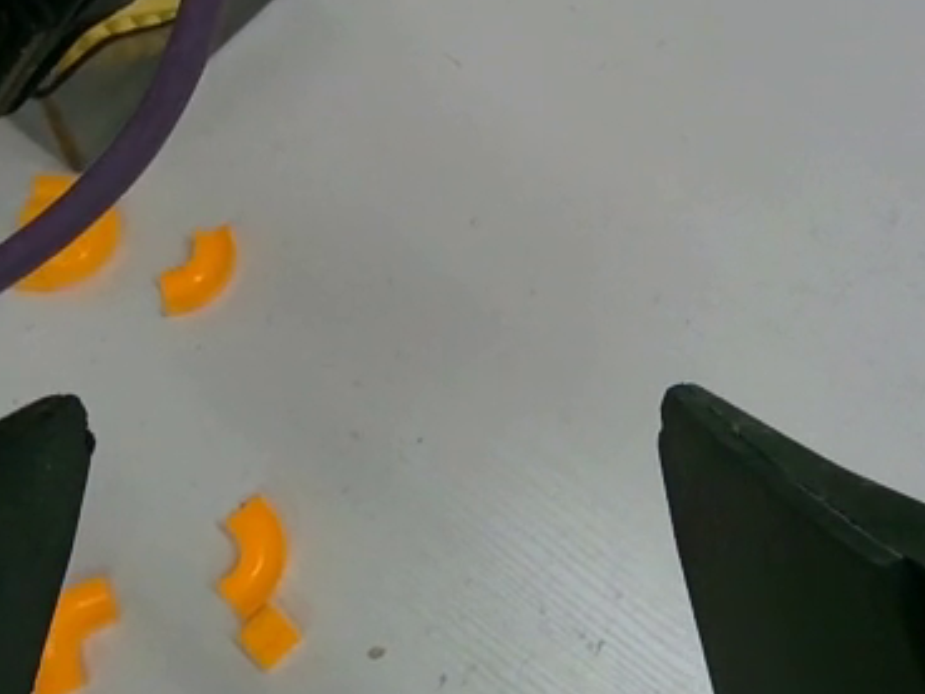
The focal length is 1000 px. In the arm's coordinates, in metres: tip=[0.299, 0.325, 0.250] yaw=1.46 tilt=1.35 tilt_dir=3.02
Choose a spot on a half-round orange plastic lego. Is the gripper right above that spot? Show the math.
Half-round orange plastic lego: at (255, 526)
Going straight down, the gripper lands at: (355, 631)
Gap right in the picture ~ -0.036 m
Gap up in the picture ~ 0.036 m
Picture right, in the arm's axes = (cos(yaw), sin(yaw)) = (cos(1.46), sin(1.46)) = (0.111, 0.994)
Picture up, in the arm's axes = (-sin(yaw), cos(yaw)) = (-0.994, 0.111)
Move = gap right * picture right + gap up * picture up = -0.036 * (0.111, 0.994) + 0.036 * (-0.994, 0.111) = (-0.040, -0.032) m
Goal = tip + move = (0.299, 0.325) + (-0.040, -0.032) = (0.259, 0.293) m
Length of the move = sqrt((-0.040)**2 + (-0.032)**2) = 0.051 m
Lined up (within 0.02 m)? 0.051 >= 0.02, so no
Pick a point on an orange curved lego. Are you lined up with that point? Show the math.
Orange curved lego: at (192, 287)
Going straight down, the gripper lands at: (355, 631)
Gap right in the picture ~ -0.066 m
Gap up in the picture ~ 0.128 m
Picture right, in the arm's axes = (cos(yaw), sin(yaw)) = (cos(1.46), sin(1.46)) = (0.111, 0.994)
Picture up, in the arm's axes = (-sin(yaw), cos(yaw)) = (-0.994, 0.111)
Move = gap right * picture right + gap up * picture up = -0.066 * (0.111, 0.994) + 0.128 * (-0.994, 0.111) = (-0.135, -0.051) m
Goal = tip + move = (0.299, 0.325) + (-0.135, -0.051) = (0.164, 0.274) m
Length of the move = sqrt((-0.135)**2 + (-0.051)**2) = 0.144 m
Lined up (within 0.02 m)? 0.144 >= 0.02, so no
